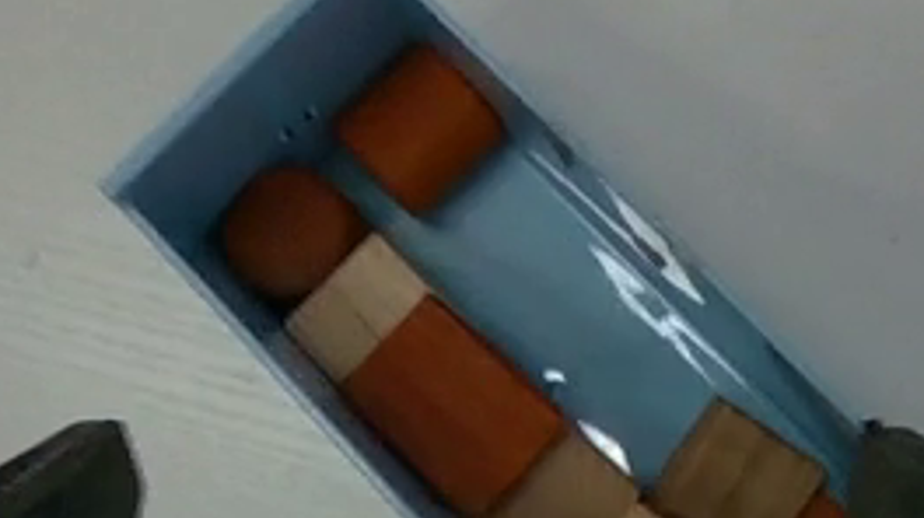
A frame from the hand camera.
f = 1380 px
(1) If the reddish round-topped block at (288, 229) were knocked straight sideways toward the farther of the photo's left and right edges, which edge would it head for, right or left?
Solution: right
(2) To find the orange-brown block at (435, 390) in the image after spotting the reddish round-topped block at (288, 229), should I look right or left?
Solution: right
